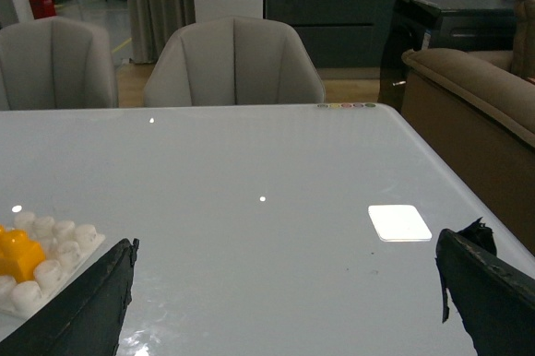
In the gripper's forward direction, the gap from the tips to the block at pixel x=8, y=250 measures 20.4 centimeters.
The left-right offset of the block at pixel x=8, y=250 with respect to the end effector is 25.0 centimeters to the left.
